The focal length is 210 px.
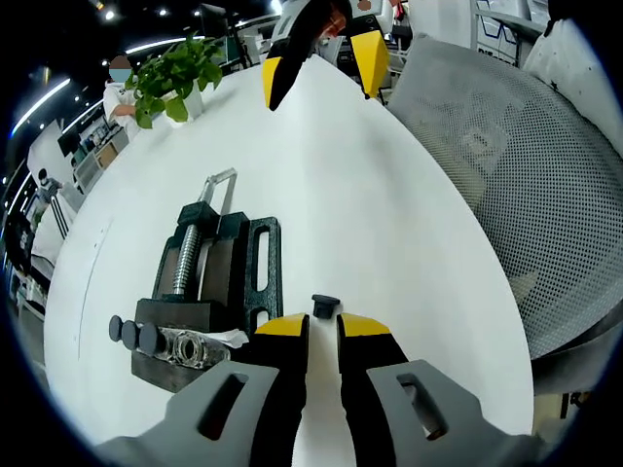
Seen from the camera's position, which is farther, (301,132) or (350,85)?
(350,85)

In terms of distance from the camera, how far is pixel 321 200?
19.5 cm

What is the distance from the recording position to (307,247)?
0.17 meters

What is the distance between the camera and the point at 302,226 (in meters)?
0.18

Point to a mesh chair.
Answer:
(506,175)

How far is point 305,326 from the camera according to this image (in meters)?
0.10

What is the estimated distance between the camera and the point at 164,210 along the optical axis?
234 millimetres

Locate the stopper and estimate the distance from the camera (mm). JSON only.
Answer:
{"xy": [325, 304], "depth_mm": 125}

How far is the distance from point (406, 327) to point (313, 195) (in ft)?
0.47

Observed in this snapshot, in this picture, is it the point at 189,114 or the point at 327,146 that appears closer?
the point at 327,146

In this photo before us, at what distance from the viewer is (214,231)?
16.0 cm

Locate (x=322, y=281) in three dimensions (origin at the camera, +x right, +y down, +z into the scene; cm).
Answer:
(0.3, 4.0, 14.6)

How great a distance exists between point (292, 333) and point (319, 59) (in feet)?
4.09

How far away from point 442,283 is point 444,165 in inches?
6.63

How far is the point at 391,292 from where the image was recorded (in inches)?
5.22

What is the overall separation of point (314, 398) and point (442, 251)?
142mm

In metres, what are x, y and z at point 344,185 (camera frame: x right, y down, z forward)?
(0.025, -0.042, 0.204)

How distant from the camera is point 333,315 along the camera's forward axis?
12.9 centimetres

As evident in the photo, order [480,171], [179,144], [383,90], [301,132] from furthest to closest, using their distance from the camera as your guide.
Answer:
[383,90], [179,144], [301,132], [480,171]
